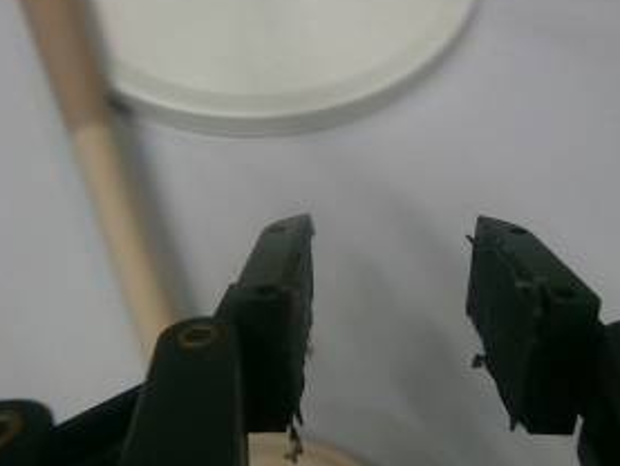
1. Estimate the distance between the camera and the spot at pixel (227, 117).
19.2 cm.
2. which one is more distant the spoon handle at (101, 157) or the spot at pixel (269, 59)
The spot at pixel (269, 59).
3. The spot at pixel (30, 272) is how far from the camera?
17.8 cm.
